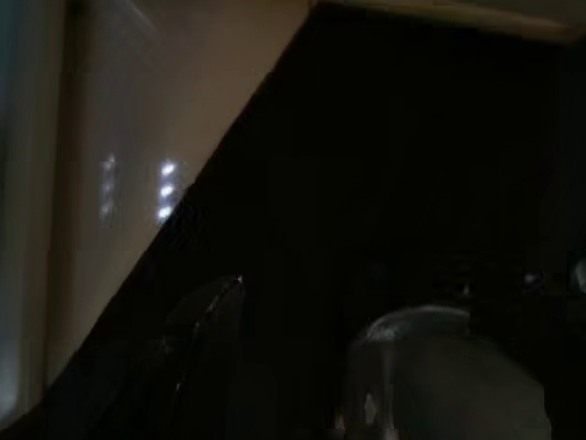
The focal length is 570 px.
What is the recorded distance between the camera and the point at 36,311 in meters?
0.627

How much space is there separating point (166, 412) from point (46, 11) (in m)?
0.616

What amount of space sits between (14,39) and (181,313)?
565 millimetres

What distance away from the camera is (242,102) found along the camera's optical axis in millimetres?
666

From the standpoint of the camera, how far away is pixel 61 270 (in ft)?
2.089

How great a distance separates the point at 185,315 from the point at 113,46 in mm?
633

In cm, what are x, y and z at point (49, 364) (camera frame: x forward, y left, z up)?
(62.3, 25.6, -15.3)

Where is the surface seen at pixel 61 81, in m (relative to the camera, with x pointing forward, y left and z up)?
(0.644, 0.250, 0.151)

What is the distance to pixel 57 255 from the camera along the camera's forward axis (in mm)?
637

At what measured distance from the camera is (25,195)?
2.003 feet

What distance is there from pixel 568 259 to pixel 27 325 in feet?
2.016

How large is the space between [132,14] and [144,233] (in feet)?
0.808

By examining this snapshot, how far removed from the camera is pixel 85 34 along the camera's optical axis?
654 millimetres

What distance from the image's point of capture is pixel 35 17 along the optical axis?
0.587m

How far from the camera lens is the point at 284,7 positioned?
2.188ft

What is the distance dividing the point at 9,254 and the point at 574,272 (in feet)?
2.041

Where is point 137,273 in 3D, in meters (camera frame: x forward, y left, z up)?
(0.645, 0.171, -0.060)

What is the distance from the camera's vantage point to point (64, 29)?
0.632 metres
